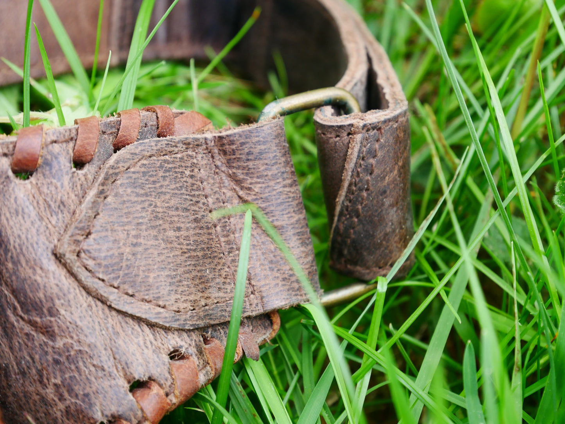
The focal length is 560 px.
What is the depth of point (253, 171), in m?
0.118
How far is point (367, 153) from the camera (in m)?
0.121
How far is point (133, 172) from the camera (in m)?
0.110
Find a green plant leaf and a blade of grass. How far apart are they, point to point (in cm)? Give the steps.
Green plant leaf: pixel (50, 79), depth ≈ 11.9 cm
Blade of grass: pixel (531, 71), depth ≈ 14.5 cm
Offset across the image ≈ 11.4 cm
Depth offset = 14.5 - 11.9 = 2.6 cm
Total distance = sqrt(offset across the image^2 + depth offset^2) = sqrt(11.4^2 + 2.6^2) = 11.7 cm
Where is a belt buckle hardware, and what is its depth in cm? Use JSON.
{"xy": [310, 104], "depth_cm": 12.7}
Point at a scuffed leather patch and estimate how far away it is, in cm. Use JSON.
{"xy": [154, 238], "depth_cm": 11.1}
